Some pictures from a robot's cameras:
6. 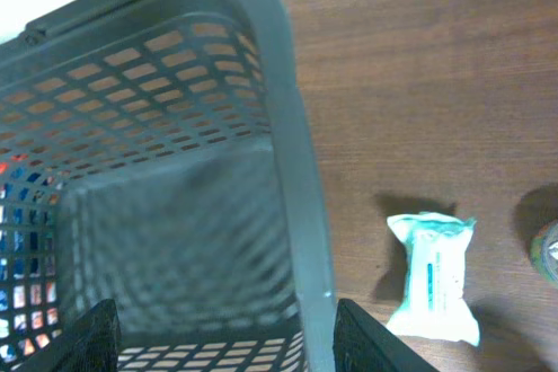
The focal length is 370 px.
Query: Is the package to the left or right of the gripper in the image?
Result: right
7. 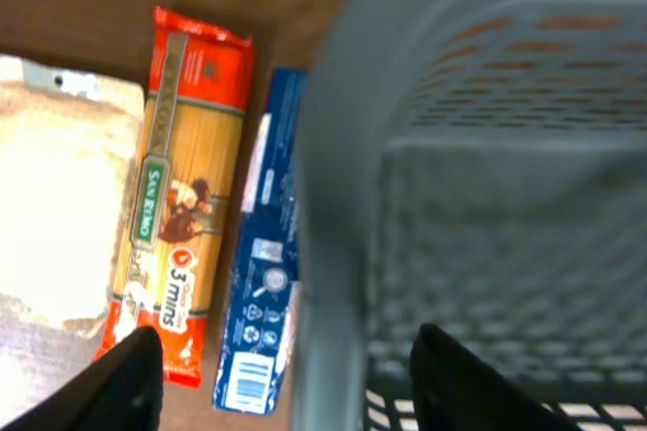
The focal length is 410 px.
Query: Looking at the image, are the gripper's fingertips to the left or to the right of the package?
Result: right
